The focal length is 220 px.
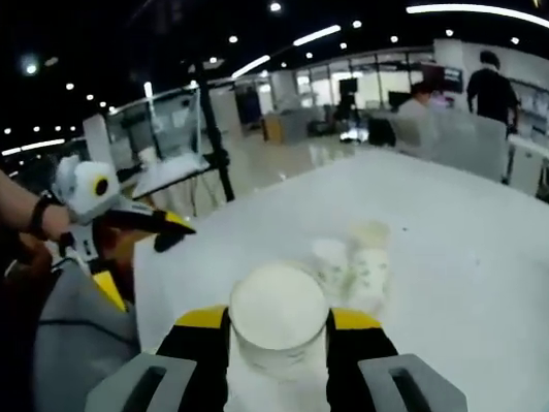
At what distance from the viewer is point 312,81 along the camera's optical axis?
15.569 feet

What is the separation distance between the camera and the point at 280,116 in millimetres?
4851

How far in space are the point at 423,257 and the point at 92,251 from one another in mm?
545

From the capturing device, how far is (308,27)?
3327 mm

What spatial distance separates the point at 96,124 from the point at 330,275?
6265 millimetres

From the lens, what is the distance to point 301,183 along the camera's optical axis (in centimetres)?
79.9

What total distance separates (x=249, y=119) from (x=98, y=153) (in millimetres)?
4137

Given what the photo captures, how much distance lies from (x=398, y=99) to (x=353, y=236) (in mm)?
4948

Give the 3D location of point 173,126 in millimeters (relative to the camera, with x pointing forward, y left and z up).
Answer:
(4762, 2480, 1979)

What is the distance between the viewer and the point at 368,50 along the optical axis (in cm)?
386.4

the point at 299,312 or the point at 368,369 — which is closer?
the point at 368,369

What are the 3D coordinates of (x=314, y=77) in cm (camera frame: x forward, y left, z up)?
(469.7, -97.3, 317.1)

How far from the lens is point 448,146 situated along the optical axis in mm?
773

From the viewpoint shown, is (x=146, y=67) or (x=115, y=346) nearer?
(x=115, y=346)

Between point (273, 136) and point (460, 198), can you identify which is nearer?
point (460, 198)

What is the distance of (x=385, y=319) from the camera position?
10.45 inches

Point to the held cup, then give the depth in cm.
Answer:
(279, 322), 9.6 cm

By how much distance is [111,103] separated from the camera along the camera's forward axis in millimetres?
3948
